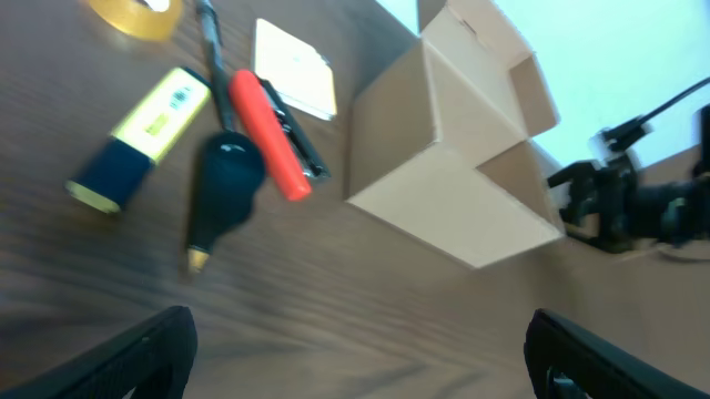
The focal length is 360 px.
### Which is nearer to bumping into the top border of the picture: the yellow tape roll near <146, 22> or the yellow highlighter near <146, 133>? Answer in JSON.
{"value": "the yellow tape roll"}

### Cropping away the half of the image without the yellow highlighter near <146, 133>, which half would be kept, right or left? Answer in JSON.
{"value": "left"}

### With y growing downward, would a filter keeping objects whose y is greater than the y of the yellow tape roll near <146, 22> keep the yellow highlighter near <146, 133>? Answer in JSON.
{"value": "yes"}

